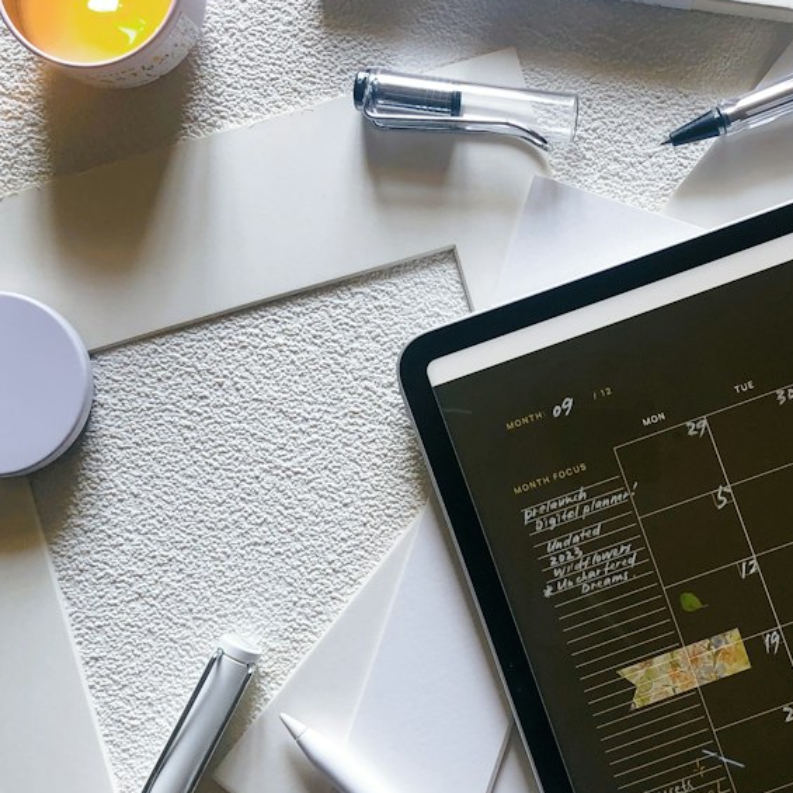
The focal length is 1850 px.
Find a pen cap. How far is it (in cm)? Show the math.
Position in the image: (465, 107)
Edges: (352, 91), (576, 120)
Apparent span = √((576 - 352)² + (120 - 91)²) = 226 px
Real span ≈ 6.5 cm
Distance from the camera = focal length × real span / apparent span = 1850 × 6.5 / 226 = 53.2 cm
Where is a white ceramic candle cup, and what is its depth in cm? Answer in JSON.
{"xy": [152, 45], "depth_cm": 51.6}
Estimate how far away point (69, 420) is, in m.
0.54
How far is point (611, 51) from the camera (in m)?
0.55
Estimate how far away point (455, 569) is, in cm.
53.8
